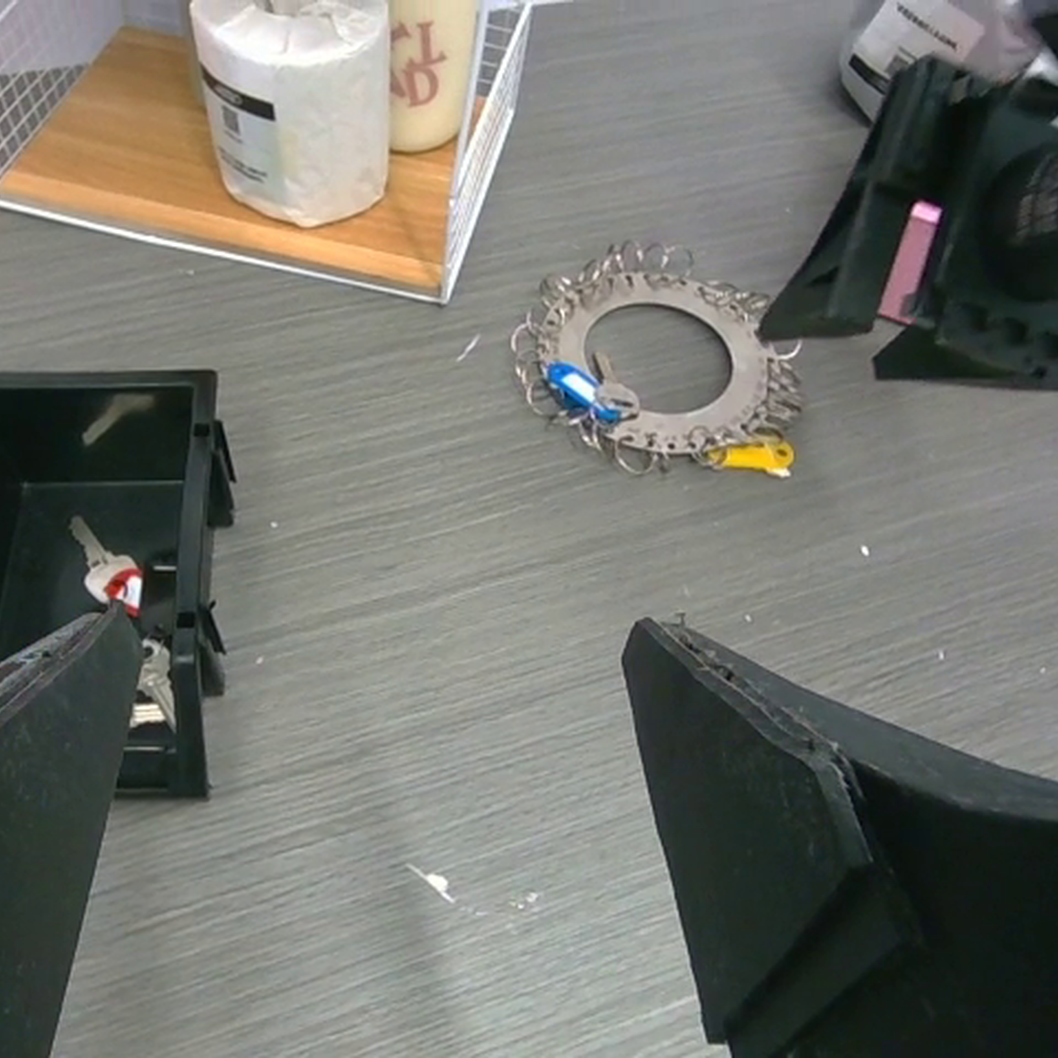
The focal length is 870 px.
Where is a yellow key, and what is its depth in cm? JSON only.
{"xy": [770, 457], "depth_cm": 46.9}
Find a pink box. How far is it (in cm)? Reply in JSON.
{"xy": [918, 243], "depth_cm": 34.9}
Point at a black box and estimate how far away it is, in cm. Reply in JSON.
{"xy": [124, 450], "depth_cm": 41.9}
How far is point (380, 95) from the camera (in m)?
0.480
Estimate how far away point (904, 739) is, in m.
0.092
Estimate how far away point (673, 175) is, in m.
0.586
